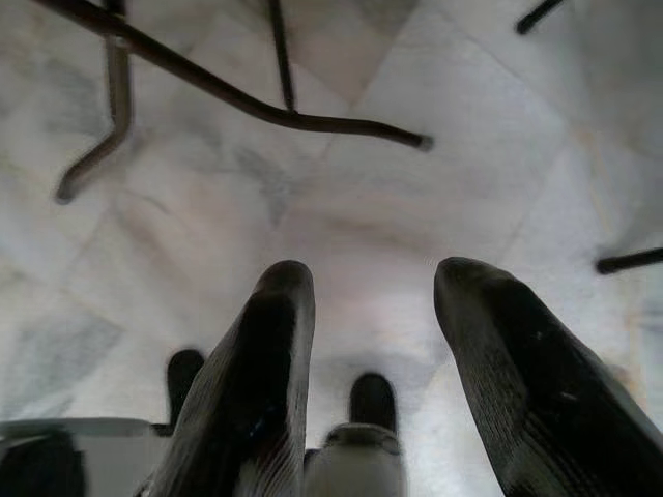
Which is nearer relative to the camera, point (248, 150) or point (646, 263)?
point (646, 263)

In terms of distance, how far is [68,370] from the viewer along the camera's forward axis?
0.676 metres

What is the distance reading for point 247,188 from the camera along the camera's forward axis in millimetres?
705

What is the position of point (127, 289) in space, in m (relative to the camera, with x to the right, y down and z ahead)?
(-0.341, 0.074, 0.692)

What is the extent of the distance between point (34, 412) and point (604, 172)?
39.12 inches

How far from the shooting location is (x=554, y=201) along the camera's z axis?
0.659 m

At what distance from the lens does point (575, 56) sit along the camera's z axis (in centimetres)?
72.5

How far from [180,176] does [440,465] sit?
624 mm

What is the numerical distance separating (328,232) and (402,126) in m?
0.218

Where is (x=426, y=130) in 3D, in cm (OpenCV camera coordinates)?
(15.6, -19.0, 69.4)

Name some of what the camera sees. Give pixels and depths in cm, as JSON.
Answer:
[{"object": "pale floor", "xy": [342, 198], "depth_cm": 68.5}]

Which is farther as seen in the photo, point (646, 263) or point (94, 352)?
point (94, 352)

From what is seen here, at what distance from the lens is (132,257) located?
0.703 m

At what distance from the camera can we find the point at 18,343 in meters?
0.692

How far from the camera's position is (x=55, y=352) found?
683mm

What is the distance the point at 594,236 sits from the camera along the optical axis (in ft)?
2.119

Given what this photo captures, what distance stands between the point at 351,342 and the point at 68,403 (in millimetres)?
466
